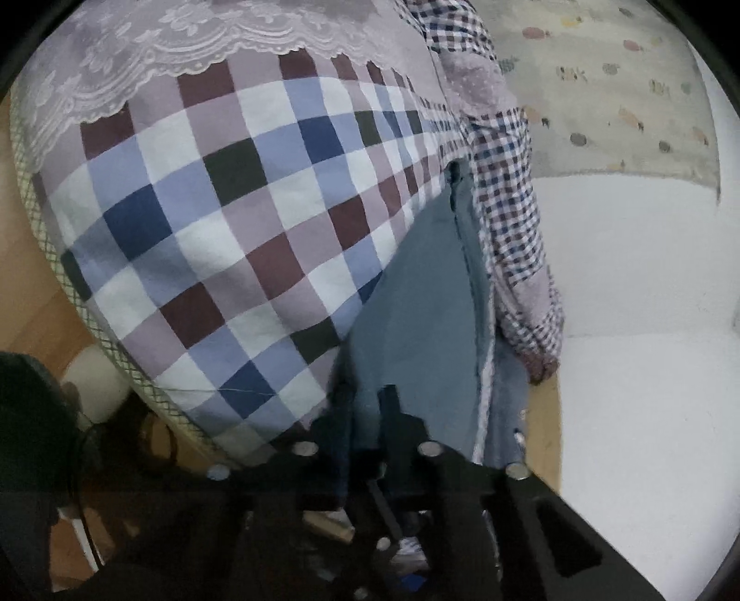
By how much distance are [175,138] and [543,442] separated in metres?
1.517

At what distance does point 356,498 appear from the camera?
102 millimetres

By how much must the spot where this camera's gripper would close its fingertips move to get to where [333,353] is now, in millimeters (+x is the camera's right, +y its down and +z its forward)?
(-19, -15, 31)

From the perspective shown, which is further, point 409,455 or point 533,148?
point 533,148

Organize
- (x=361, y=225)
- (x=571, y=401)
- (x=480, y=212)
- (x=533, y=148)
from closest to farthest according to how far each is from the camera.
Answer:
(x=361, y=225) < (x=480, y=212) < (x=533, y=148) < (x=571, y=401)

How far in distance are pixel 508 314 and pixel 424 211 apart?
1.041 meters

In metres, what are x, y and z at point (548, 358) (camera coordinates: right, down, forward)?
(0.892, 0.192, 1.170)

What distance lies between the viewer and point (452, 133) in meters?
0.528

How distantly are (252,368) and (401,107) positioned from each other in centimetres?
22.3

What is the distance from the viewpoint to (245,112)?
0.087m

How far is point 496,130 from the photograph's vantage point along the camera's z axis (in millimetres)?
674

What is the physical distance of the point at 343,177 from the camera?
0.136m

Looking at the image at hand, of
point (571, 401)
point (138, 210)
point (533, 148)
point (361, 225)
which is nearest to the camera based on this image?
point (138, 210)

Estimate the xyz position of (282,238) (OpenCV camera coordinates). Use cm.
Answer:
(-3.8, -3.7, 12.0)

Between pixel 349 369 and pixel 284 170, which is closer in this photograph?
pixel 284 170

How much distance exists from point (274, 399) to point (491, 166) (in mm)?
949

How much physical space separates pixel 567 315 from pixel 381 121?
1.841 meters

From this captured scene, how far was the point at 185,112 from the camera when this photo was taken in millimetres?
70

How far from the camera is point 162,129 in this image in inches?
2.60

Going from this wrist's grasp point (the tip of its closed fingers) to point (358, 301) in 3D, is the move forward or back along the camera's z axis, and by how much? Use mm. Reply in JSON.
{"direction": "forward", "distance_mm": 34}

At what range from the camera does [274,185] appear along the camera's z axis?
0.109m

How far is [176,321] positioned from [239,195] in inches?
2.31

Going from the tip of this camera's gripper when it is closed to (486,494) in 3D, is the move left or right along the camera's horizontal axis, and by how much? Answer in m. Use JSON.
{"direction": "right", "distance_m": 0.031}

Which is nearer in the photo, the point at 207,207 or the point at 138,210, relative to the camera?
the point at 138,210

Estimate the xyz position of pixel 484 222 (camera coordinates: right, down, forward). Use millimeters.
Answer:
(408, -336, 879)

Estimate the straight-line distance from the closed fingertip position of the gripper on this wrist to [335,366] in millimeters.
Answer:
40

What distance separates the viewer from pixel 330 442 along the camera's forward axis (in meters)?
0.080
